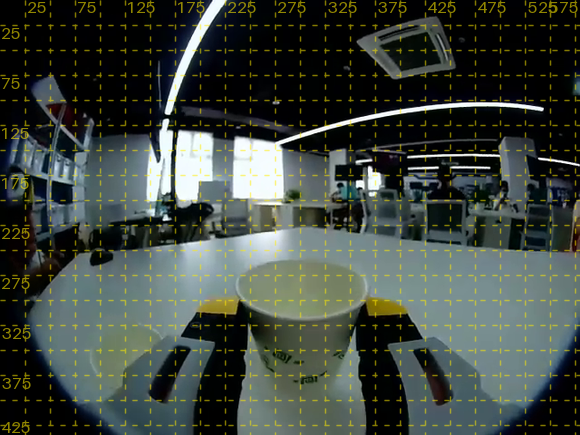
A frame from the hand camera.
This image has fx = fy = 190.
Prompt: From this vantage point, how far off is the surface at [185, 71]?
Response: The distance between the camera and the surface at [185, 71] comes out to 5.3 ft.

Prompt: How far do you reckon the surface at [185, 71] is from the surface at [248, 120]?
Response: The direct distance between the surface at [185, 71] and the surface at [248, 120] works out to 8.5 ft.

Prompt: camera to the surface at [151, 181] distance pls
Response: The estimated depth of the surface at [151, 181] from the camera is 11.9 ft.

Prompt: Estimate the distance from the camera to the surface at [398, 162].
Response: Relative to the camera, the surface at [398, 162] sits at a depth of 8.1 ft.

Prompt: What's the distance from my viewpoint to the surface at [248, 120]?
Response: Seen from the camera, the surface at [248, 120] lies at a depth of 13.7 ft.

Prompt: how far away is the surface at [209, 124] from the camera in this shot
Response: In camera coordinates, the surface at [209, 124] has a depth of 14.1 ft.

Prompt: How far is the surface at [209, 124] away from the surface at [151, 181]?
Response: The estimated distance from the surface at [151, 181] to the surface at [209, 124] is 6.9 ft.

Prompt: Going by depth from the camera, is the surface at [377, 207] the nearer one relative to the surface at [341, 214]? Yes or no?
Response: Yes.

